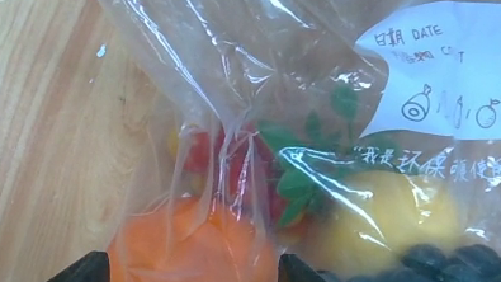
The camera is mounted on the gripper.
To bring the yellow lemon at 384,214 to the orange fruit at 193,268, is the motion to the right or to the left in the image?
left
If the robot picked up the orange fruit at 193,268, which way would it have to carry it in the image to reach the yellow lemon, down or up?
up
